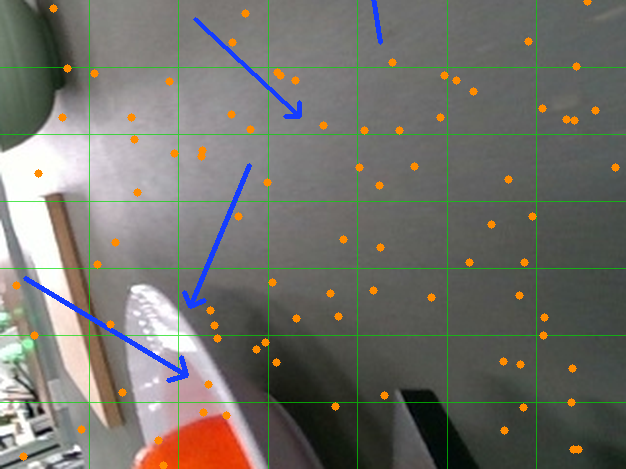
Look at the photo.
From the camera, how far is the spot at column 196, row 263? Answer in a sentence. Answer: It's roughly 364 mm from the lens.
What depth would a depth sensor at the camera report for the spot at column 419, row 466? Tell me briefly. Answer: Somewhere near 137 mm.
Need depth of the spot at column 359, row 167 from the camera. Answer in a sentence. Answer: I'd say 199 mm.
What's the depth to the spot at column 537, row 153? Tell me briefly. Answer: Roughly 143 mm.
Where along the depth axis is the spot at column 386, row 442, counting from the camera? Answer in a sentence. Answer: I'd estimate 237 mm.
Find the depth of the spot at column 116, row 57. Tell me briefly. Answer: About 383 mm from the camera.
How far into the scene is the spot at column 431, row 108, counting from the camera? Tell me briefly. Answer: 165 mm, roughly.
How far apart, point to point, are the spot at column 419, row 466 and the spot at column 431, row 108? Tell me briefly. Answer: Roughly 72 mm in a straight line.
